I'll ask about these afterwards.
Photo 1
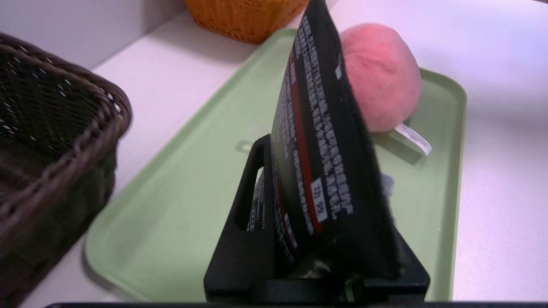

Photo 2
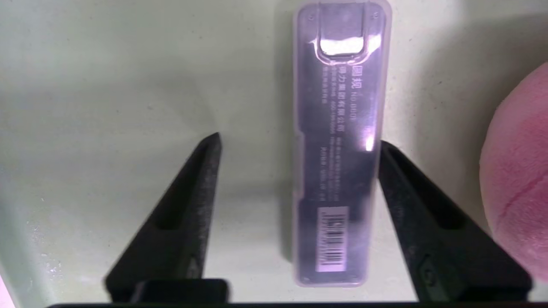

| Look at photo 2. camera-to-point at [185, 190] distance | 8.8cm |
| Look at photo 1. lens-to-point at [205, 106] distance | 30.4cm |
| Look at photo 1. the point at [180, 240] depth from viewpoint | 22.3cm |
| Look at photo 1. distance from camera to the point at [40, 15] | 27.4cm |
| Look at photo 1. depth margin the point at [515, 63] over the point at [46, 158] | 15.7cm |
